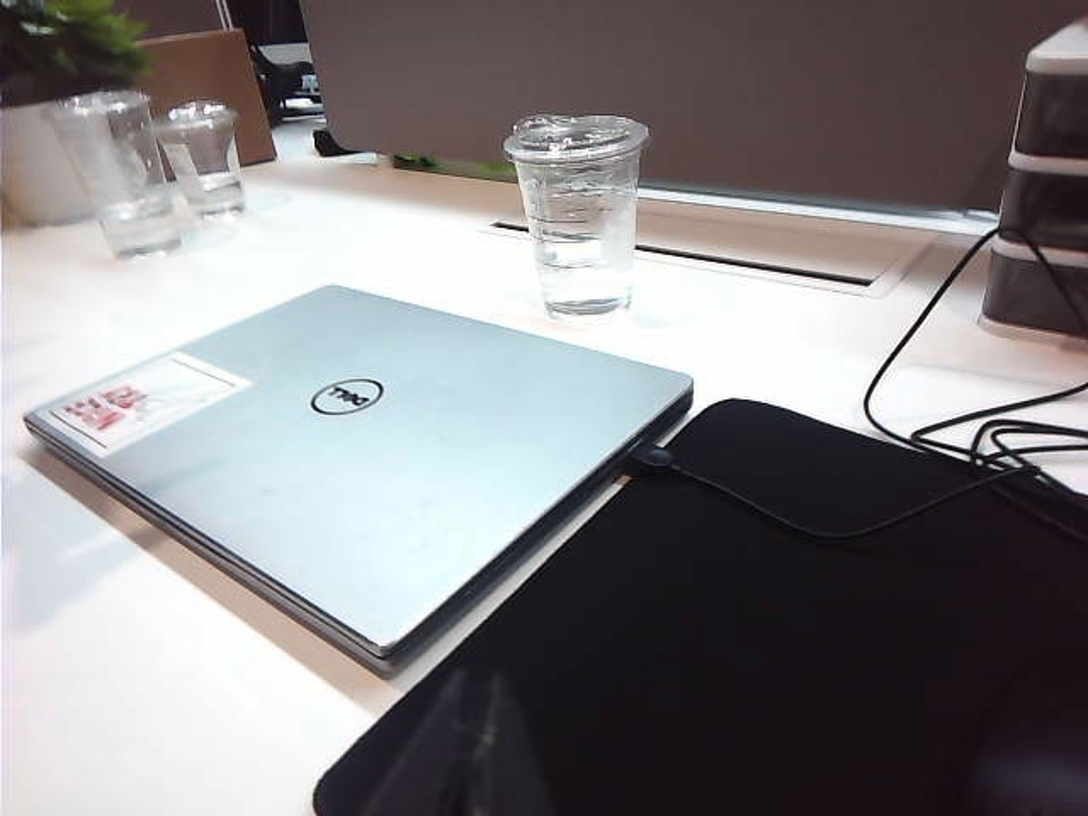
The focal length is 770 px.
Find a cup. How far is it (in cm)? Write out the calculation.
Pixel: (578, 211)
Edge pixels: (571, 315), (576, 116)
Span in the image = √((576 - 571)² + (315 - 116)²) = 199 px
Physical span ≈ 13.4 cm
Distance from the camera = focal length × physical span / span in the image = 770 × 13.4 / 199 = 51.8 cm
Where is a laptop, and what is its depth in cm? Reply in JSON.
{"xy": [359, 442], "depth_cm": 39.3}
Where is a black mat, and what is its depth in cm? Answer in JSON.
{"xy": [765, 631], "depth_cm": 28.0}
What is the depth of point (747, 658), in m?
0.270
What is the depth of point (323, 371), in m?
0.467
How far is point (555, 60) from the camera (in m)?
0.782
